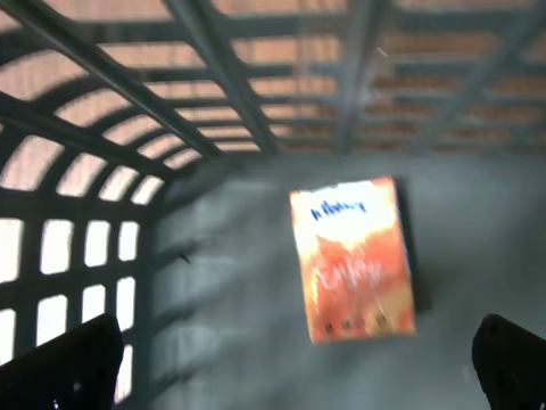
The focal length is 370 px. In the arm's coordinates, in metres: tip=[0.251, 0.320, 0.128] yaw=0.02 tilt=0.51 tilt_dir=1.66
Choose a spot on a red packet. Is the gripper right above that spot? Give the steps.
Red packet: at (346, 221)
Where the gripper would land: (301, 285)
Error right in the picture: about 0.021 m
Error up in the picture: about 0.031 m
Picture right, in the arm's axes = (cos(yaw), sin(yaw)) = (cos(0.02), sin(0.02)) = (1.000, 0.020)
Picture up, in the arm's axes = (-sin(yaw), cos(yaw)) = (-0.020, 1.000)
Move = error right * picture right + error up * picture up = 0.021 * (1.000, 0.020) + 0.031 * (-0.020, 1.000) = (0.020, 0.031) m
Target = tip + move = (0.251, 0.320) + (0.020, 0.031) = (0.271, 0.351) m
Length of the move = sqrt(0.020^2 + 0.031^2) = 0.037 m
Lined up (within 0.02 m)? 0.037 >= 0.02, so no
